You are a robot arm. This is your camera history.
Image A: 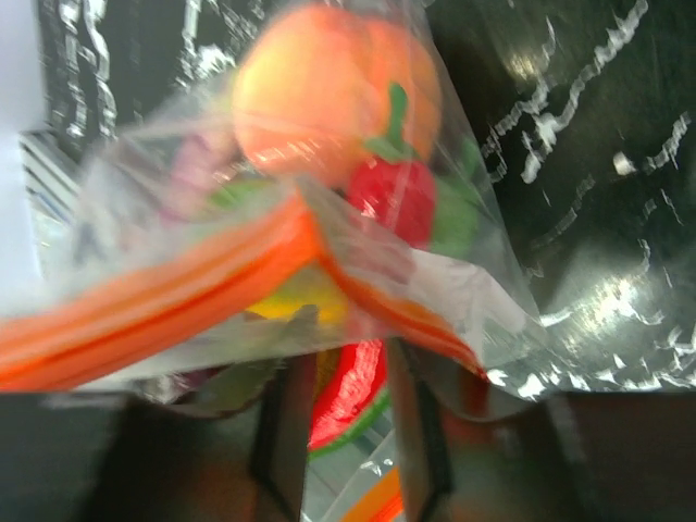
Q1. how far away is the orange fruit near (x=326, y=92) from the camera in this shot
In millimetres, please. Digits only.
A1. 148

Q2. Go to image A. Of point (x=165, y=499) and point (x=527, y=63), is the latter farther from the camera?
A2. yes

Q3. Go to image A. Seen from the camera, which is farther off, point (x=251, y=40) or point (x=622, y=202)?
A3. point (x=251, y=40)

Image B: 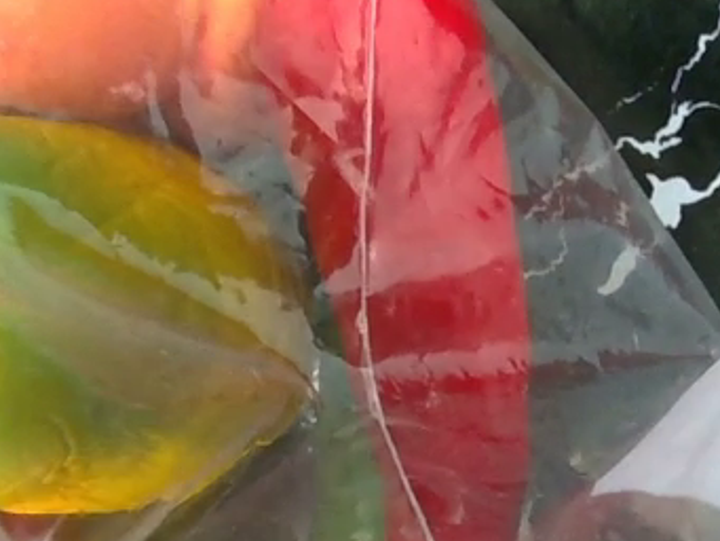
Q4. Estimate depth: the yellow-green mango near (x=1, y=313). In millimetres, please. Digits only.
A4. 97

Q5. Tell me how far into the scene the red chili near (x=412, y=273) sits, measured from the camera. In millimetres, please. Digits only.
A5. 120

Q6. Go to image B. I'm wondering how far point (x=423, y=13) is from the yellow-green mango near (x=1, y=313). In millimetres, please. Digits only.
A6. 65

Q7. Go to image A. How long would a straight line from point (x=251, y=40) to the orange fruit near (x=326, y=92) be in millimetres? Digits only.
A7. 129

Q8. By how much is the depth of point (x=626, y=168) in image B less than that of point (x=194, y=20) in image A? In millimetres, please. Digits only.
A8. 109

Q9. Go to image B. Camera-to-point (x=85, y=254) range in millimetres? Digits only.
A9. 104

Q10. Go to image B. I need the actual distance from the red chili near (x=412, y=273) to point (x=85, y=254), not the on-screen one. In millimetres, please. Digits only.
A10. 44

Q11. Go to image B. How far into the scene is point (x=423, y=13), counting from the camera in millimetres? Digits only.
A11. 113

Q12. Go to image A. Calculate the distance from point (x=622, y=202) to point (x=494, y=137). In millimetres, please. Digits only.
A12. 57

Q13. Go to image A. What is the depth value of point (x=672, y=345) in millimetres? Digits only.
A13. 168

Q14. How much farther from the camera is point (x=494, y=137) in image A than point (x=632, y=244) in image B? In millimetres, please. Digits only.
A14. 28

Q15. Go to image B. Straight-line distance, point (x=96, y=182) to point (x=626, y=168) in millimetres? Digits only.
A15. 97

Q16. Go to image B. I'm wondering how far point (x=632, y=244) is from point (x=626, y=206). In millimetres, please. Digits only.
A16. 7

